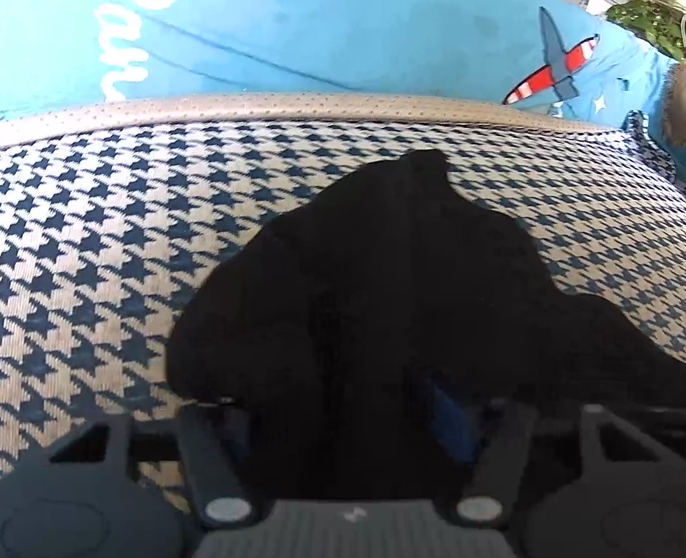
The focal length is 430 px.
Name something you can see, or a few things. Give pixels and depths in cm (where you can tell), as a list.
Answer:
- crumpled black fabric garment (401, 279)
- blue-and-beige houndstooth woven cushion (31, 261): 17.5 cm
- bright turquoise printed cover (259, 16): 29.8 cm

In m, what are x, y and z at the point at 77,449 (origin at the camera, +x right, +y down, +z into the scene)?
(-0.058, 0.037, 0.074)

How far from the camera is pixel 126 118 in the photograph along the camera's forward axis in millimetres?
272

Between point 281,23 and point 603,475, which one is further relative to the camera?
point 281,23

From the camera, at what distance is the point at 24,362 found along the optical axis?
144 millimetres

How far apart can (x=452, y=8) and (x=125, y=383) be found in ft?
1.386

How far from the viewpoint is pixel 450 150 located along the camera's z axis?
336 millimetres

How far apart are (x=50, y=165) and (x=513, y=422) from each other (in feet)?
0.965

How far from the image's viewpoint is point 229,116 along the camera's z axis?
0.304 m

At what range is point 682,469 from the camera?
0.174 feet

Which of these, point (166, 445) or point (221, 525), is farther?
point (166, 445)

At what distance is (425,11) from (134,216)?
328 mm

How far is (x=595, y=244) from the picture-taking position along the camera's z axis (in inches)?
11.20

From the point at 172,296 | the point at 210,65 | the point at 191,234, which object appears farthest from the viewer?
the point at 210,65

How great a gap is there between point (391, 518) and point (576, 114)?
1.923 feet

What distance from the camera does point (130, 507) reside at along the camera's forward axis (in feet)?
0.185

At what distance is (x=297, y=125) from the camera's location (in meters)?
0.314

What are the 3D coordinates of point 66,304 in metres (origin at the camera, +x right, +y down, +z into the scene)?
(-0.129, 0.011, 0.167)
